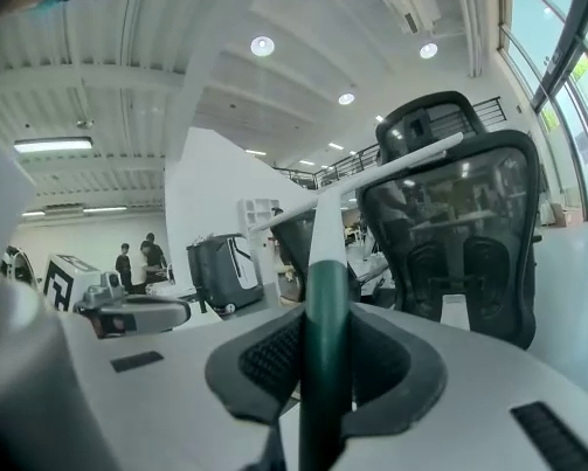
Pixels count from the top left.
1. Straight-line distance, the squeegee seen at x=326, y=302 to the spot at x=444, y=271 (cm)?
Around 53.6 centimeters, point to point.
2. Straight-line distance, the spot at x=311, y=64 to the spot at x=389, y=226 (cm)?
Around 578.0 centimeters, point to point.
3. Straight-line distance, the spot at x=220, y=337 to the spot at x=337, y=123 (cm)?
Around 707.0 centimeters, point to point.
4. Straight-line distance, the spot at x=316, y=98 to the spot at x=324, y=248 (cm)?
Around 675.5 centimeters, point to point.
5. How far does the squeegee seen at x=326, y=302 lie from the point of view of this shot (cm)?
The squeegee seen at x=326, y=302 sits about 9.1 centimeters away.
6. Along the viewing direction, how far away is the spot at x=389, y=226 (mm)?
Maybe 490 millimeters.
